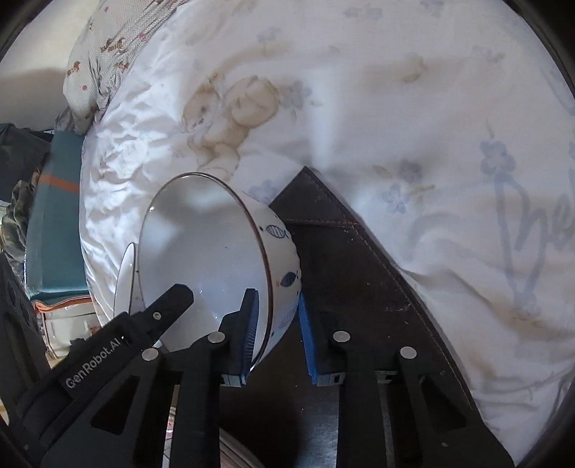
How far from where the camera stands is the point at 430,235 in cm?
9.2

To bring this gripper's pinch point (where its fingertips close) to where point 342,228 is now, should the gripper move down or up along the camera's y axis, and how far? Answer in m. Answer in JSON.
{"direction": "up", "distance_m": 0.043}

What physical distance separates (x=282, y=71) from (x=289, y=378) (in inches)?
8.73

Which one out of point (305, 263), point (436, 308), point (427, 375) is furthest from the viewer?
point (305, 263)

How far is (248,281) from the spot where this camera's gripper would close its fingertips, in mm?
23

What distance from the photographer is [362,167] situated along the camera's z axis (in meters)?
0.109

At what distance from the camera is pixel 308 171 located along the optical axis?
5.16 inches

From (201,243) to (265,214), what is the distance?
69mm

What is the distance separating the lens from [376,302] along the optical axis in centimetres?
11.1

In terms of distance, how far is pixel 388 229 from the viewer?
4.19 inches

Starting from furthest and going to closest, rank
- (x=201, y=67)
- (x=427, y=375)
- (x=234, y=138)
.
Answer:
1. (x=201, y=67)
2. (x=234, y=138)
3. (x=427, y=375)

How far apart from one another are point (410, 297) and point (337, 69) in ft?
0.465

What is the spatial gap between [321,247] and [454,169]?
0.287ft

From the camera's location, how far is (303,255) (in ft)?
0.442

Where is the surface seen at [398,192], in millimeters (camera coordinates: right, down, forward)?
(61, -24, 100)

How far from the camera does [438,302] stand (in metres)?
0.090

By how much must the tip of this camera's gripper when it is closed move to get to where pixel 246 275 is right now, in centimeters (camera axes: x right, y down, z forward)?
(-2.1, -1.4, 0.7)

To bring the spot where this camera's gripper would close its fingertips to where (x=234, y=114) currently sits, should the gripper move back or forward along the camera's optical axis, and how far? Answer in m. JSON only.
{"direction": "forward", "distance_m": 0.024}

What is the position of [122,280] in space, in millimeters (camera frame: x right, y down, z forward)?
(-184, 48, 211)

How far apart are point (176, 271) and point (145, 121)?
0.856 feet

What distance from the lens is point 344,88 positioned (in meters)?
0.106

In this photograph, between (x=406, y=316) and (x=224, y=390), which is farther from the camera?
(x=224, y=390)

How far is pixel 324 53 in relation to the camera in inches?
4.29

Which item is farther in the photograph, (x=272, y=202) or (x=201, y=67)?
(x=201, y=67)

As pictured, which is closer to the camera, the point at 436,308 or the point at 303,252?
the point at 436,308

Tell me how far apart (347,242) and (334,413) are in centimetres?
12.1

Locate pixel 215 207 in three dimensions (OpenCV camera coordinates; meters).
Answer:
(-0.037, -0.019, 0.127)
